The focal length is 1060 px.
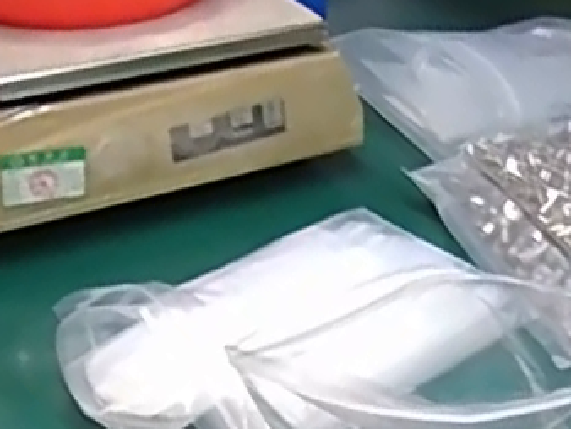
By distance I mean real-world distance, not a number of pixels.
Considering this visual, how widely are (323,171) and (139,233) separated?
5.09 inches

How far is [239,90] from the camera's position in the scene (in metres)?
0.635

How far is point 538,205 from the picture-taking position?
1.871 ft

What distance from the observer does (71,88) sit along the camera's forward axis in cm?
58.9

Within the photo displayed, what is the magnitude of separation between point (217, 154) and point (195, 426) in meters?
0.237

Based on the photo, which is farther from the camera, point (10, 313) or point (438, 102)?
point (438, 102)

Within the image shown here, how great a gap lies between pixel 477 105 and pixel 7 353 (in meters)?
0.346

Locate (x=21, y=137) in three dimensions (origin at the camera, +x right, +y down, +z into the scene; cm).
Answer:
(-14.4, -4.2, 58.7)

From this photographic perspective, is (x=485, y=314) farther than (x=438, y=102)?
No

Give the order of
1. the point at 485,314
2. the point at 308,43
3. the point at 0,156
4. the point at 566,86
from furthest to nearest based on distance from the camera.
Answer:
the point at 566,86
the point at 308,43
the point at 0,156
the point at 485,314

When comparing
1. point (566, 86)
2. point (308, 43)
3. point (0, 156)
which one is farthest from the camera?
point (566, 86)

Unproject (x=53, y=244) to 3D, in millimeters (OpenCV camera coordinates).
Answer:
(-133, 17, 621)

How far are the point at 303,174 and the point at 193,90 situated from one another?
0.104m

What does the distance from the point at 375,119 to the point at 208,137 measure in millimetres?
123

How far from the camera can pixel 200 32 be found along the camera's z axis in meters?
0.623

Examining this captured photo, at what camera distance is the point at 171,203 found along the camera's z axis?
652 millimetres

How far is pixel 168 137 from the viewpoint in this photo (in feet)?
2.062

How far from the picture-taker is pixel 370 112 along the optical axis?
69.8 centimetres

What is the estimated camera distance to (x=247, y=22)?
641mm

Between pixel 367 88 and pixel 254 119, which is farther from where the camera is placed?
pixel 367 88

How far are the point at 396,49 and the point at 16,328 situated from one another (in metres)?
0.344

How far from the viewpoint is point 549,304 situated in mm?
541

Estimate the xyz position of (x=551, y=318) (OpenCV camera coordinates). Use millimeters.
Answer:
(138, 54, 542)
